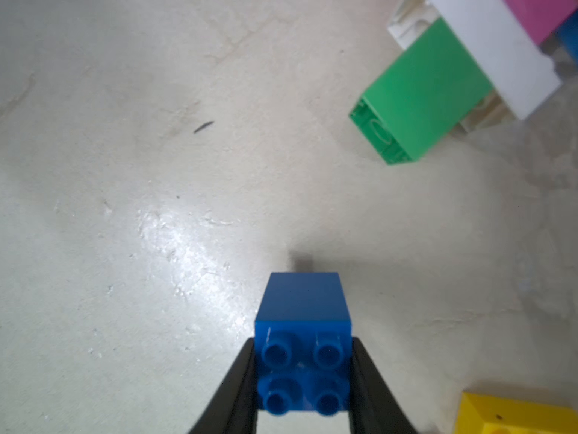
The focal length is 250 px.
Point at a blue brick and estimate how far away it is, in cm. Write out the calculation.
Pixel: (301, 318)
Endpoints: (254, 344), (351, 344)
Size in the image = 351 - 254 = 97 px
True size ≈ 3.1 cm
Depth = focal length * true size / size in the image = 250 * 3.1 / 97 = 8.0 cm
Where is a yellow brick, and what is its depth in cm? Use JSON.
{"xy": [492, 418], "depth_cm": 12.8}
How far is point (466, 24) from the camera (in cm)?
9.1
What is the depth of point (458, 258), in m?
0.135
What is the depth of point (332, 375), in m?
0.083
